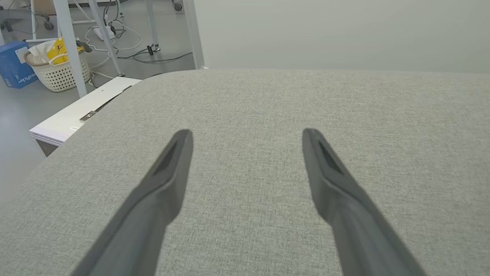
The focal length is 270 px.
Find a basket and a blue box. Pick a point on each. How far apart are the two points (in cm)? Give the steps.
Basket: at (54, 75), depth ≈ 131.1 cm
Blue box: at (7, 54), depth ≈ 135.1 cm
Gap in the image plane ≈ 30.2 cm
Depth gap = 135.1 − 131.1 = 4.0 cm
Total distance = √(gap in the image plane² + depth gap²) = √(30.2² + 4.0²) = 30.5 cm
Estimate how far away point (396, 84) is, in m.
0.36
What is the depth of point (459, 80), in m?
0.36
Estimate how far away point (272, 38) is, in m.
0.67
